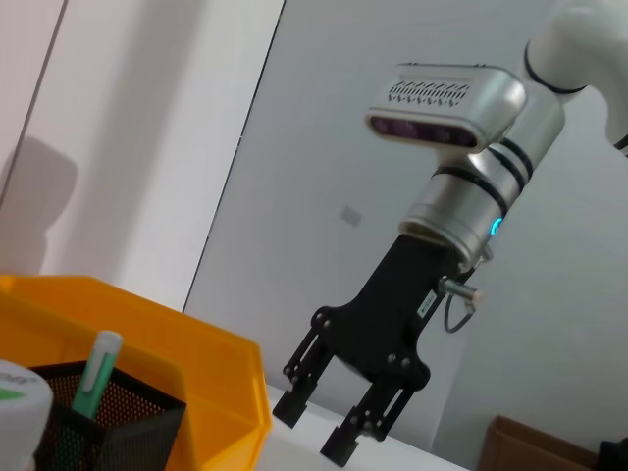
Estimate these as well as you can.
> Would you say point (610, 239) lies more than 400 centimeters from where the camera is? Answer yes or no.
no
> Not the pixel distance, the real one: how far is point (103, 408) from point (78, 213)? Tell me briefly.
roughly 29.1 centimeters
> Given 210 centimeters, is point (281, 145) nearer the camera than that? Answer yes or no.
yes
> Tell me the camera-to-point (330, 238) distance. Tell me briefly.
I'd say 86.4 centimeters.
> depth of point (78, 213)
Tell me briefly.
About 60.7 centimeters from the camera.
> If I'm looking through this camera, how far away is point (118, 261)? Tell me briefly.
70.2 centimeters from the camera.
